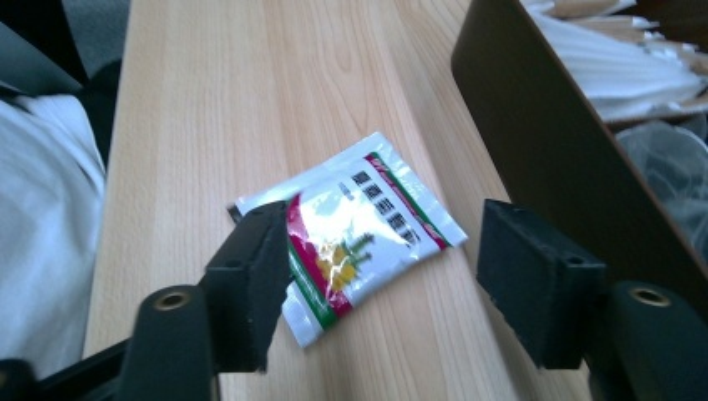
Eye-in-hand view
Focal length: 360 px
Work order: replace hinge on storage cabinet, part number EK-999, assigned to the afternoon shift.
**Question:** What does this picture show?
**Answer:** A shiny white packet with red and green stripes lies on a light wood-grain surface between two black gripper fingers, beside a dark box holding white paper-wrapped items and clear plastic ones.

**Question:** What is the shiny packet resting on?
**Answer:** A light wooden surface

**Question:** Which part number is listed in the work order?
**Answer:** EK-999

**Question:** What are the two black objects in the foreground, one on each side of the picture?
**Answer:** Gripper fingers

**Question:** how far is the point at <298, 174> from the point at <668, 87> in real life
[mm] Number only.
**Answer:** 164

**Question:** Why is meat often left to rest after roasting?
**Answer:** Resting helps the meat keep more of its juices when it is cut.

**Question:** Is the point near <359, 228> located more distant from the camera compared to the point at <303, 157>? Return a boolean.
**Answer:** false

